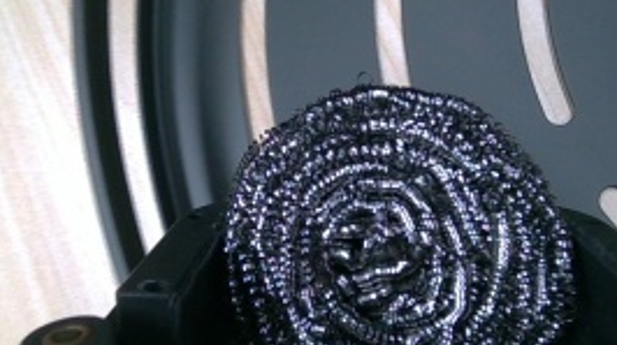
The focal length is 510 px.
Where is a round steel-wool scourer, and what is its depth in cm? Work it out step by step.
Position in the image: (400, 244)
Endpoints: (242, 330), (541, 181)
Apparent span = √((541 − 242)² + (330 − 181)²) = 334 px
Physical span ≈ 4.6 cm
Depth = focal length × physical span / apparent span = 510 × 4.6 / 334 = 7.0 cm
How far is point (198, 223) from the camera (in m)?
0.09
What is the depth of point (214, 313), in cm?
7.8
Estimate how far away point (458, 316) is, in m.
0.06
